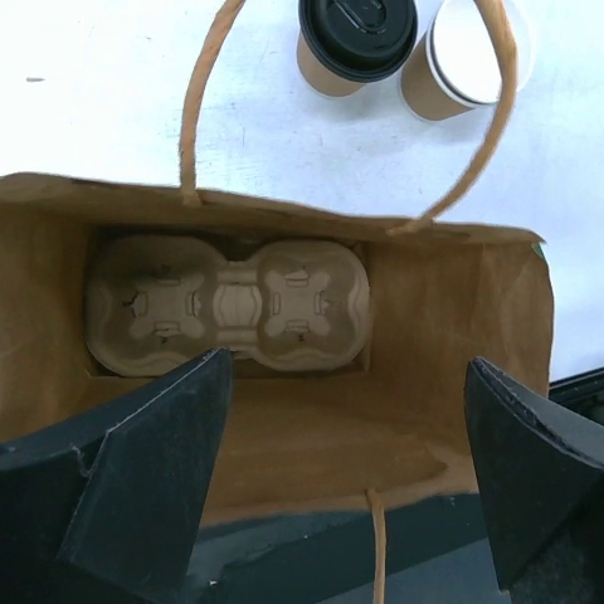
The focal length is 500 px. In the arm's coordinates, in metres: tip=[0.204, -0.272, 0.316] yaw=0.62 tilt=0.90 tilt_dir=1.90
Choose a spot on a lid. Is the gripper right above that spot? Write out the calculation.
Lid: at (363, 38)
Going straight down, the gripper lands at: (249, 318)
Gap right in the image ≈ 0.070 m
Gap up in the image ≈ 0.201 m
Image right, in the arm's axes = (cos(yaw), sin(yaw)) = (cos(0.62), sin(0.62)) = (0.814, 0.581)
Image up, in the arm's axes = (-sin(yaw), cos(yaw)) = (-0.581, 0.814)
Move = gap right × image right + gap up × image up = 0.070 × (0.814, 0.581) + 0.201 × (-0.581, 0.814) = (-0.060, 0.204) m
Target = tip + move = (0.204, -0.272) + (-0.060, 0.204) = (0.144, -0.068) m
Distance to move = √((-0.060)² + 0.204²) = 0.213 m
Lined up (within 0.02 m)? 0.213 ≥ 0.02, so no
